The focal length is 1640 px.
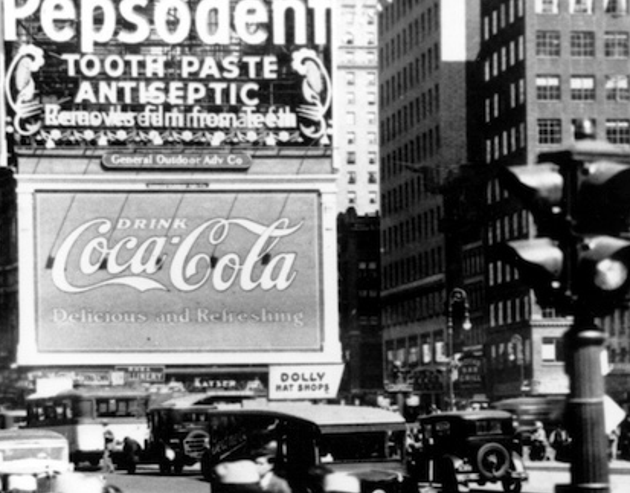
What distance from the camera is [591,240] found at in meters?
7.52

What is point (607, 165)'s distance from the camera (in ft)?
24.7

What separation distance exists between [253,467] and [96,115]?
41.4m

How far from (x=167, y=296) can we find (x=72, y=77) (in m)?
10.7

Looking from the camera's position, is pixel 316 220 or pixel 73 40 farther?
pixel 73 40

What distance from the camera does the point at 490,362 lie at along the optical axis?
75674 millimetres

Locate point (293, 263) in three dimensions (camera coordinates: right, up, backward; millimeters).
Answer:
(-586, -460, -44942)

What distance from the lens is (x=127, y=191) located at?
4251 centimetres

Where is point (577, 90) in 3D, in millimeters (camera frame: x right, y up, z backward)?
(12657, 7488, -81276)

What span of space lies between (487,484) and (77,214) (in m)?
14.3

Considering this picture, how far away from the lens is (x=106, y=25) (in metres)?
52.2

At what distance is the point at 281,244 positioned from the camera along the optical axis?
43.6 m

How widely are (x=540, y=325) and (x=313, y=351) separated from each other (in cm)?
3063

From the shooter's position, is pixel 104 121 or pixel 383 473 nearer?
pixel 383 473

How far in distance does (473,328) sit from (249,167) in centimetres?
3548

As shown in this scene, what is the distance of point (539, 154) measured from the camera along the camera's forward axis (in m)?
7.46

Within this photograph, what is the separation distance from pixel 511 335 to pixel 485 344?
5.06ft

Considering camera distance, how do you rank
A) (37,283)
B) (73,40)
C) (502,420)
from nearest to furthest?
(502,420) → (37,283) → (73,40)

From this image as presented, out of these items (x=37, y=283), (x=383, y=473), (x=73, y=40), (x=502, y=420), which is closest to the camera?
(x=383, y=473)

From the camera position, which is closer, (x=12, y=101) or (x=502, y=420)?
(x=502, y=420)

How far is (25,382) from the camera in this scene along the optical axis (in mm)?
50767

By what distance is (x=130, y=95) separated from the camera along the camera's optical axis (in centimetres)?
4803

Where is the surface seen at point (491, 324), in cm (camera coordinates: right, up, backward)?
(814, -361, -7642)
